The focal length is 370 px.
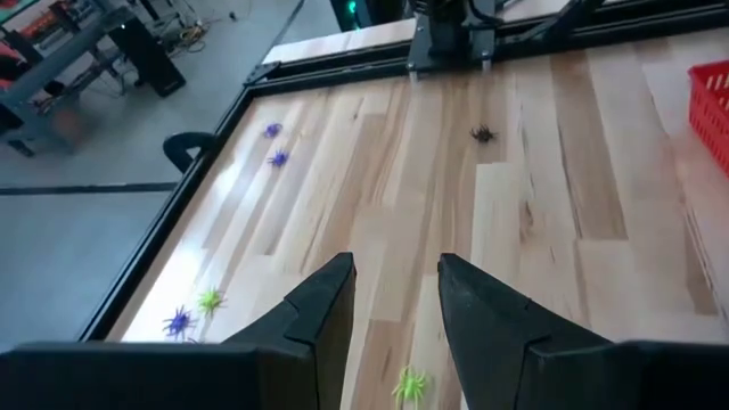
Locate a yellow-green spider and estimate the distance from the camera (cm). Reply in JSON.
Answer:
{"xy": [410, 385], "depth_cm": 29.9}

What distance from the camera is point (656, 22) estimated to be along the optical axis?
46.2 centimetres

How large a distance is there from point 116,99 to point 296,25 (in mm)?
1852

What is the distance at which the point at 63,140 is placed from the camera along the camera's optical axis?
123.39 inches

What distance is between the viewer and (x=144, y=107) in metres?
3.113

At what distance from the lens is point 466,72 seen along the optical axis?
0.544 metres

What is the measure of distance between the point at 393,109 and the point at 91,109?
4.027m

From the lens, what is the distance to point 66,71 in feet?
11.290

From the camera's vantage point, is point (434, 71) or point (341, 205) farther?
point (434, 71)

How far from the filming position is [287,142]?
57.1 cm

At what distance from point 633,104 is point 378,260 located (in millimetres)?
337

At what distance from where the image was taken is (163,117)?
2.868 meters

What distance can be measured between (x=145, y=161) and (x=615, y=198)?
2832 millimetres

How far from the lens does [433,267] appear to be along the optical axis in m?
0.361

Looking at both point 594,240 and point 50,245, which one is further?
point 50,245

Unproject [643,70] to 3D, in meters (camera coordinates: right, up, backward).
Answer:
(0.333, 0.167, -0.440)

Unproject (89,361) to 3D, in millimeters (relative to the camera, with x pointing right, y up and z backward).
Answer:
(-26, -14, -34)

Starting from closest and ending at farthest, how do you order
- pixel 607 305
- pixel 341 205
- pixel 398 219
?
pixel 607 305, pixel 398 219, pixel 341 205
